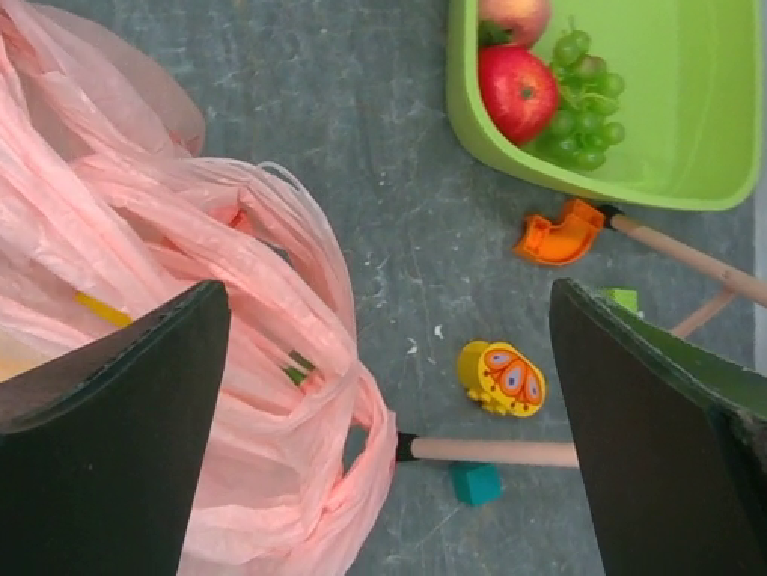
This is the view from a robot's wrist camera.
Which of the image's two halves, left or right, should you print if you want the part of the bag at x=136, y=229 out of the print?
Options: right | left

right

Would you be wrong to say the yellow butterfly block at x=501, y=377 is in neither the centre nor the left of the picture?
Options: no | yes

no

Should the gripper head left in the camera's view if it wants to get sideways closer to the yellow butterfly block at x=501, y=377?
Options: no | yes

no

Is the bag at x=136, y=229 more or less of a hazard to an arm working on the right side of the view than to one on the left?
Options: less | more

less

